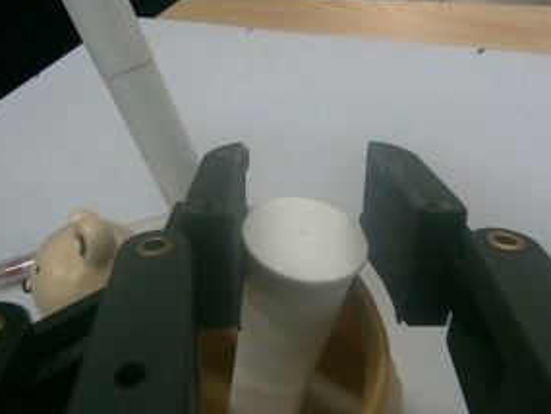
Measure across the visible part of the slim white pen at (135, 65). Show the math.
Real size ~ 1.2 cm
Opposite edges: (104, 80), (153, 58)
Size in the image = sqrt((153 - 104)**2 + (80 - 58)**2) = 54 px
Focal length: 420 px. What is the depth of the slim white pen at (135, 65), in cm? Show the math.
Distance = focal length * real size / size in the image = 420 * 1.2 / 54 = 9.3 cm
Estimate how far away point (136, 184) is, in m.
0.267
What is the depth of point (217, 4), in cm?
49.9
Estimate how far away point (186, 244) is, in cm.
6.9
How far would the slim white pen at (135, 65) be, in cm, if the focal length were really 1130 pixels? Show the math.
Distance = focal length * real size / size in the image = 1130 * 1.2 / 54 = 25.1 cm
